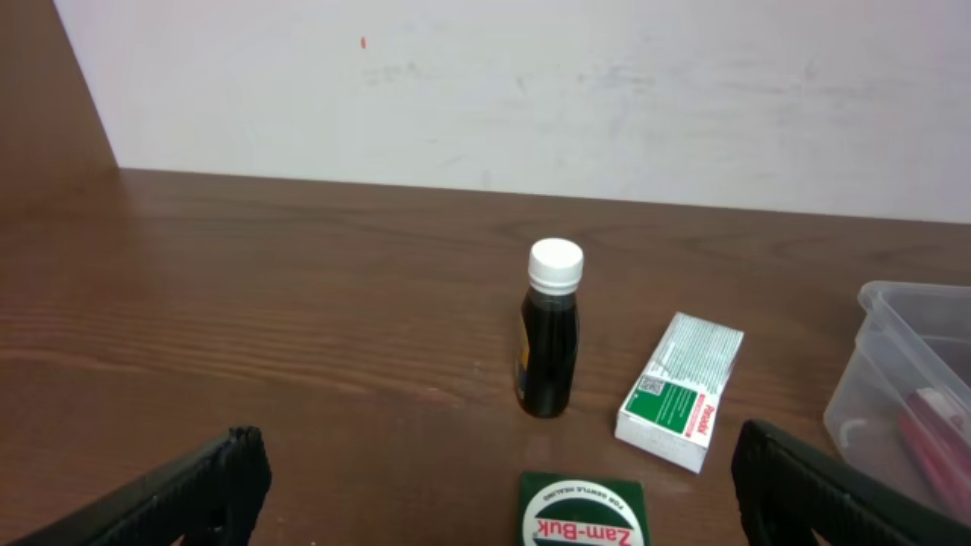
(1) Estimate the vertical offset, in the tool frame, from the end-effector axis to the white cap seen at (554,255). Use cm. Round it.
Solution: Down by 4 cm.
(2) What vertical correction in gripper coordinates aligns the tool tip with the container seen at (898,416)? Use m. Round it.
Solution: Down by 0.10 m.
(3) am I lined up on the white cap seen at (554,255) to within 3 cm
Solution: Nope.
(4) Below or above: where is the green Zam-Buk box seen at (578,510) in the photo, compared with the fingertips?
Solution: Below.
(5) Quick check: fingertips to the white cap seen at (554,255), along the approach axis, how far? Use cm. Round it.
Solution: 17 cm.
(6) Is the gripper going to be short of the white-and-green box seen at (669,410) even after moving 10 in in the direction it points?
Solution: Nope.
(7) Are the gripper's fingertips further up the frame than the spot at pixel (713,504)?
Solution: Yep.
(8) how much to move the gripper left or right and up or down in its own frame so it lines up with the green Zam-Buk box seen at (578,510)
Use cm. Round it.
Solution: Right by 4 cm, down by 13 cm.
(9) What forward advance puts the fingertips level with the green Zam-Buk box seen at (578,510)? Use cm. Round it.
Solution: 9 cm.
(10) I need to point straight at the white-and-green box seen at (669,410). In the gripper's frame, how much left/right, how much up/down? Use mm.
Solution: Right by 106 mm, down by 125 mm.
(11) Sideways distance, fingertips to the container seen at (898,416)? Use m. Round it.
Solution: Right by 0.21 m.
